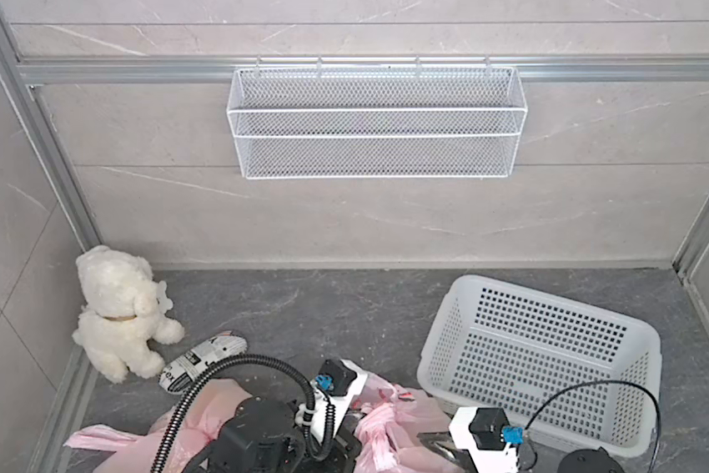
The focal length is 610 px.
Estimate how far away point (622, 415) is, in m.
0.97
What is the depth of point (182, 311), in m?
1.17
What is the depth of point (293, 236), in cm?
124.4
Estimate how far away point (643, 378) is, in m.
0.97
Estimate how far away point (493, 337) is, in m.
1.10
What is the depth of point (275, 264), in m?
1.26
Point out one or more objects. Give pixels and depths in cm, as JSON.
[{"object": "white teddy bear", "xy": [122, 324], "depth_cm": 99.7}]
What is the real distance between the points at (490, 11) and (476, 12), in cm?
1.9
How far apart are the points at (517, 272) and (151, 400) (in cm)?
73.4
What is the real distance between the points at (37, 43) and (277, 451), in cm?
76.3
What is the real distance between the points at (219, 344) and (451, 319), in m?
0.41
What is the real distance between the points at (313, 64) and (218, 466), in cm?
62.9
